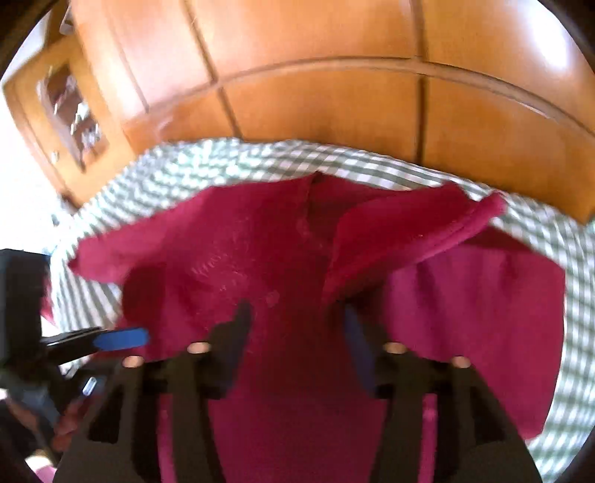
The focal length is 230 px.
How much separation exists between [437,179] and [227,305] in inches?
10.87

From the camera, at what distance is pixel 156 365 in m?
0.066

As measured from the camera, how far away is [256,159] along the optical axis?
35.6 centimetres

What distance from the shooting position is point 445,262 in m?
0.168

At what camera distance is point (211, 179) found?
1.184ft

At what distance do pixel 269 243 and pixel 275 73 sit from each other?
1.026 feet

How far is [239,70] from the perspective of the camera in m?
0.328

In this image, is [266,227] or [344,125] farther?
[344,125]

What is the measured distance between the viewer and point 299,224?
21.3 cm

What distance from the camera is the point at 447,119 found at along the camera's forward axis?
23.1 cm

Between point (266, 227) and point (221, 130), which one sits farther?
point (221, 130)

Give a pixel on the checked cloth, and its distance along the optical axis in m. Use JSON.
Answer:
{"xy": [223, 164], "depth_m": 0.386}

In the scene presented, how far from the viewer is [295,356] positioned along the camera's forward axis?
0.149 m

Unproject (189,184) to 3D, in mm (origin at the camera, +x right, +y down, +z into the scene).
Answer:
(-202, -119, 382)

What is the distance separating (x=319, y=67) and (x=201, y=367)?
1.261 feet

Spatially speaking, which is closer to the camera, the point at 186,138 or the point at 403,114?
the point at 403,114

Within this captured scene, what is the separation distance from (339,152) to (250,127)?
24.3 centimetres

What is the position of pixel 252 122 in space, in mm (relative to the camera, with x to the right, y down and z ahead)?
(-96, -268, 428)
